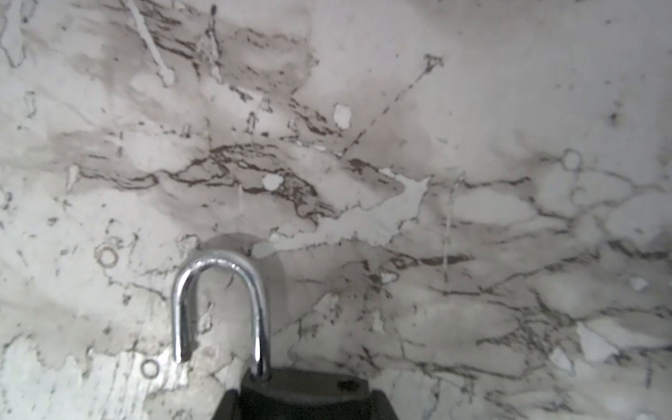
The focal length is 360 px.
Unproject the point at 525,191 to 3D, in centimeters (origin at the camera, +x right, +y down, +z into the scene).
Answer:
(4.8, -0.5, 9.7)

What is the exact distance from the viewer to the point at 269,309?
93 millimetres

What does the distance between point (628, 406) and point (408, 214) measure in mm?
78

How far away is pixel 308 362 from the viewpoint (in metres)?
0.099

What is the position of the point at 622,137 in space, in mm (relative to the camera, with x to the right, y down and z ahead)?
(72, -17, 97)

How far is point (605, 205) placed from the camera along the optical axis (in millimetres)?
98

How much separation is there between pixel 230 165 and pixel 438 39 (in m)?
0.060

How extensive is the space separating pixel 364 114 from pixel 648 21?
7.2 centimetres

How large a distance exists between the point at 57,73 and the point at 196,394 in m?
0.087

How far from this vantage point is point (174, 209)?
3.63 inches

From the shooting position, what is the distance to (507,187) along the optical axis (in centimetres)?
9.7

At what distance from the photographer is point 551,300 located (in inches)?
3.95

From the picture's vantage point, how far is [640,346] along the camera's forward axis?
0.103m

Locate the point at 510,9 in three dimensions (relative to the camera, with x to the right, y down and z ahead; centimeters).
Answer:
(4.3, -4.6, 9.2)

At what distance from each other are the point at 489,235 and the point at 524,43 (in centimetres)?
4.6

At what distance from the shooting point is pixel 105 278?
0.093 meters

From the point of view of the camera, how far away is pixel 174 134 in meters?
0.090
